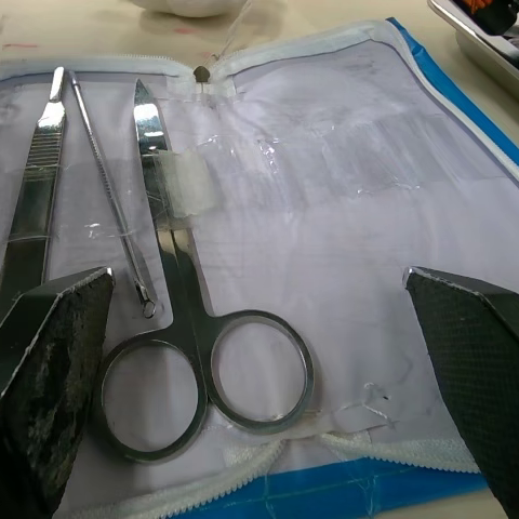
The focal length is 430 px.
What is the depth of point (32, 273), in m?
0.102
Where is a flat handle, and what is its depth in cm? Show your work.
Pixel: (34, 211)
Edges: (18, 196), (53, 204)
Span in the image = √((53 - 18)² + (204 - 196)²) = 36 px
Physical span ≈ 1.0 cm
Depth = focal length × physical span / span in the image = 430 × 1.0 / 36 = 11.9 cm
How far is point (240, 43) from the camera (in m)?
0.196
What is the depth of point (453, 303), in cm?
8.5
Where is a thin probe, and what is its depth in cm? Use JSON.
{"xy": [112, 199], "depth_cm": 12.0}
